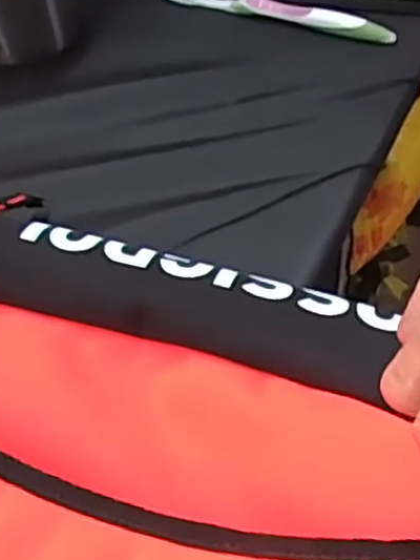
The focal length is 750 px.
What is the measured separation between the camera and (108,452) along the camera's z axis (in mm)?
318

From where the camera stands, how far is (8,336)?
0.361 m

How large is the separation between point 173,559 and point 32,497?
57 mm

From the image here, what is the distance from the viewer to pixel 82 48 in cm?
56.6

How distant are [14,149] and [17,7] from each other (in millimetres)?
119

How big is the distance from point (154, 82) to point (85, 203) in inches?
4.91

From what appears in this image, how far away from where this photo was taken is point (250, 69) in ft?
1.748

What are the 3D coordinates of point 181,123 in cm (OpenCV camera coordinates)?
(-1.9, -10.2, 49.7)

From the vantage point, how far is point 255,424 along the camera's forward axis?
1.051 feet

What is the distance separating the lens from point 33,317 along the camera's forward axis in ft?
1.195

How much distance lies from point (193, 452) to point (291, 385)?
53mm

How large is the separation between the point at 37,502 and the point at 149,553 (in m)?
0.046

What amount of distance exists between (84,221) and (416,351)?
0.861 ft

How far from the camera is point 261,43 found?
0.554 m

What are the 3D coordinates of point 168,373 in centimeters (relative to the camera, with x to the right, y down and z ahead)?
(-1.9, 4.3, 34.3)

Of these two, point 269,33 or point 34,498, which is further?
point 269,33

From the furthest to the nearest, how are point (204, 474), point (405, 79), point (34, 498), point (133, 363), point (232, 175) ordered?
1. point (405, 79)
2. point (232, 175)
3. point (133, 363)
4. point (204, 474)
5. point (34, 498)

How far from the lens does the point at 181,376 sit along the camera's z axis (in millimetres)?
341

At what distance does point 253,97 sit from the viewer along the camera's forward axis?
512 mm

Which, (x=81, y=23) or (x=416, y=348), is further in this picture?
(x=81, y=23)

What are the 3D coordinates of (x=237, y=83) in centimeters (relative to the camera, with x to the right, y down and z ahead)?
(1.9, -13.3, 52.2)

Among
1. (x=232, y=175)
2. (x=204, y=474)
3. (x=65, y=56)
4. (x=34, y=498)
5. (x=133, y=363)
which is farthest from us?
(x=65, y=56)

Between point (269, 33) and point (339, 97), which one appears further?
point (269, 33)
